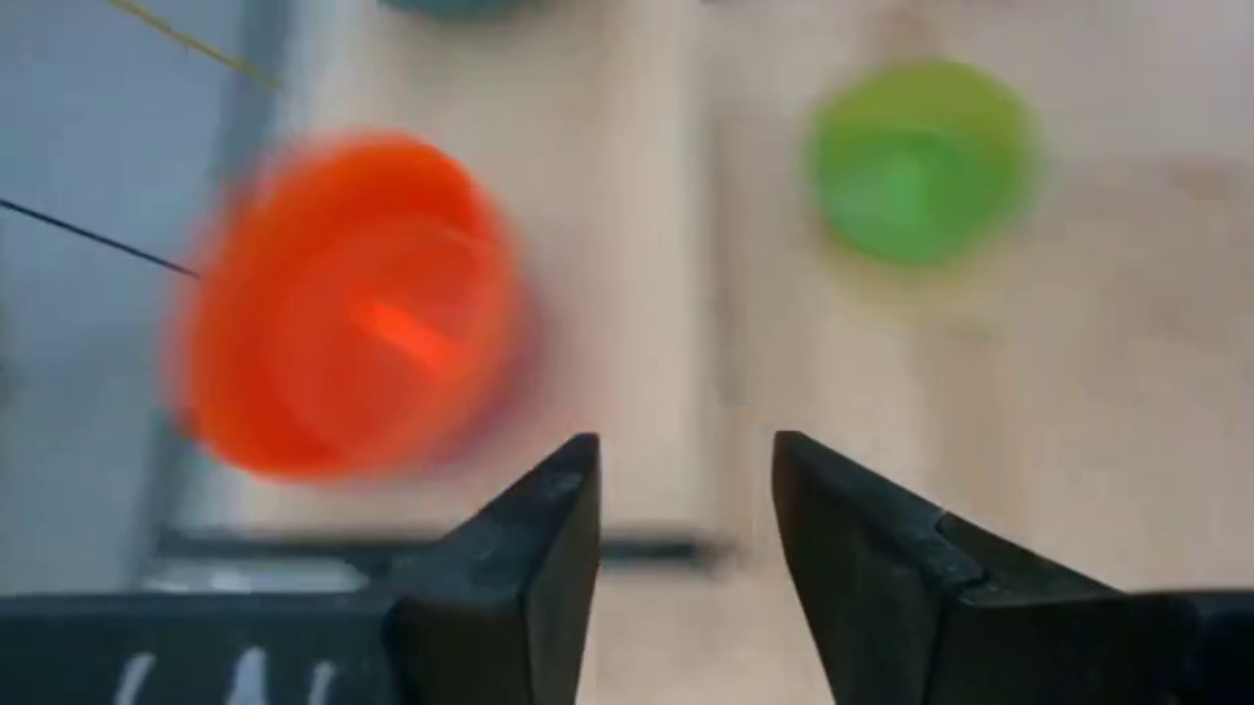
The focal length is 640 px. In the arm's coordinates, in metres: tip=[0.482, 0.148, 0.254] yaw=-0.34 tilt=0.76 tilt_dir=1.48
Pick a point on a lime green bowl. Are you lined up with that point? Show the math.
Lime green bowl: at (921, 159)
Where the gripper would land if lowered vertically: (765, 567)
Gap right in the image ≈ 0.112 m
Gap up in the image ≈ 0.229 m
Image right, in the arm's axes = (cos(yaw), sin(yaw)) = (cos(-0.34), sin(-0.34)) = (0.943, -0.333)
Image up, in the arm's axes = (-sin(yaw), cos(yaw)) = (0.333, 0.943)
Move = gap right × image right + gap up × image up = 0.112 × (0.943, -0.333) + 0.229 × (0.333, 0.943) = (0.182, 0.179) m
Goal = tip + move = (0.482, 0.148) + (0.182, 0.179) = (0.664, 0.327) m
Length of the move = √(0.182² + 0.179²) = 0.255 m
Lined up (within 0.02 m)? 0.255 ≥ 0.02, so no
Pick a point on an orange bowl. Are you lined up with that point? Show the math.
Orange bowl: at (353, 304)
Where the gripper would land if lowered vertically: (765, 567)
Gap right in the image ≈ -0.137 m
Gap up in the image ≈ 0.086 m
Image right, in the arm's axes = (cos(yaw), sin(yaw)) = (cos(-0.34), sin(-0.34)) = (0.943, -0.333)
Image up, in the arm's axes = (-sin(yaw), cos(yaw)) = (0.333, 0.943)
Move = gap right × image right + gap up × image up = -0.137 × (0.943, -0.333) + 0.086 × (0.333, 0.943) = (-0.101, 0.127) m
Goal = tip + move = (0.482, 0.148) + (-0.101, 0.127) = (0.381, 0.275) m
Length of the move = √((-0.101)² + 0.127²) = 0.162 m
Lined up (within 0.02 m)? 0.162 ≥ 0.02, so no
